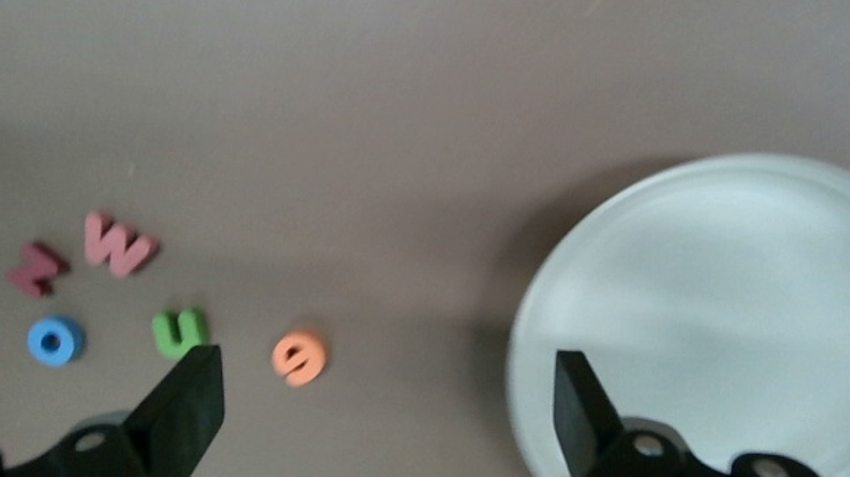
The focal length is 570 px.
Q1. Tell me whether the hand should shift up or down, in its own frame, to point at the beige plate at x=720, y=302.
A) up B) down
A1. B

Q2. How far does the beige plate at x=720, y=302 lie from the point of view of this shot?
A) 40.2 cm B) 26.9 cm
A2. B

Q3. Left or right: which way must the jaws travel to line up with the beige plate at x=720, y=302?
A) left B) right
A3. B

